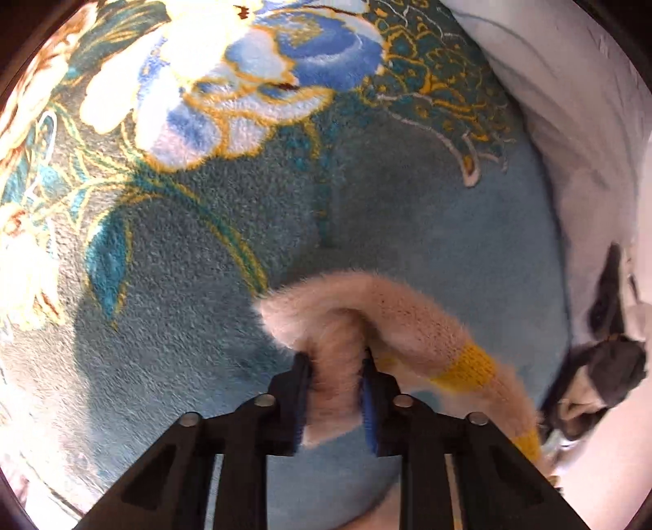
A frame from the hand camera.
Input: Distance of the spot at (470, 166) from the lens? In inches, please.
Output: 6.1in
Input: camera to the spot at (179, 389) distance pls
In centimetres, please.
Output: 12.7cm
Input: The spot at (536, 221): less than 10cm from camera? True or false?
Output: False
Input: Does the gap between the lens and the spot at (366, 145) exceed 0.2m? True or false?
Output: False
